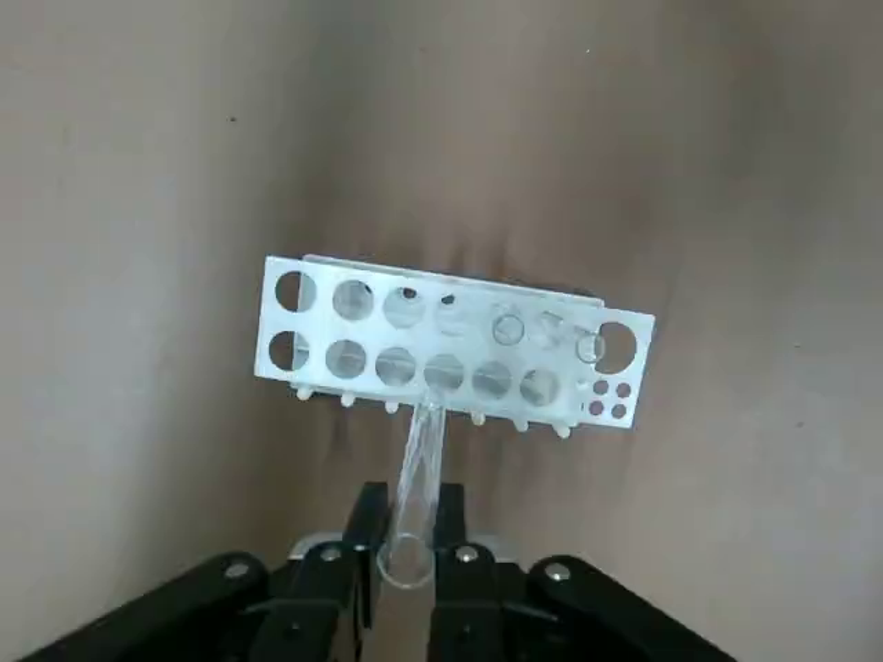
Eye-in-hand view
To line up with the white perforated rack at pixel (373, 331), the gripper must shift left.
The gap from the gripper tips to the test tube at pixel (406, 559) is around 2.9 cm.
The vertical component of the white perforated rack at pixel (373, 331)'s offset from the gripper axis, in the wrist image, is 3.6 cm up.
